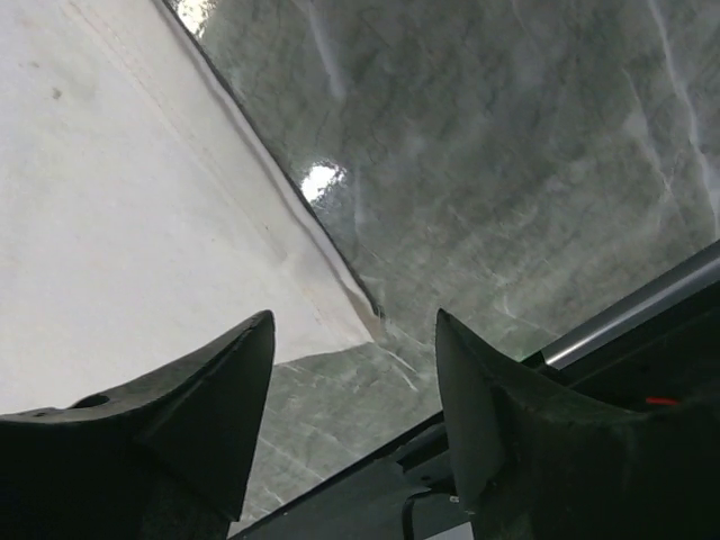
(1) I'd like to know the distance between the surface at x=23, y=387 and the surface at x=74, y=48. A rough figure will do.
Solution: approx. 18 centimeters
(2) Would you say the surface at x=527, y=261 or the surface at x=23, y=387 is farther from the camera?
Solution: the surface at x=23, y=387
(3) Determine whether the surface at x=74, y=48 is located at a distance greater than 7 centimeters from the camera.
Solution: yes
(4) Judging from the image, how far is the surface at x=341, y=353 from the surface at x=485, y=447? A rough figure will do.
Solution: approx. 13 centimeters
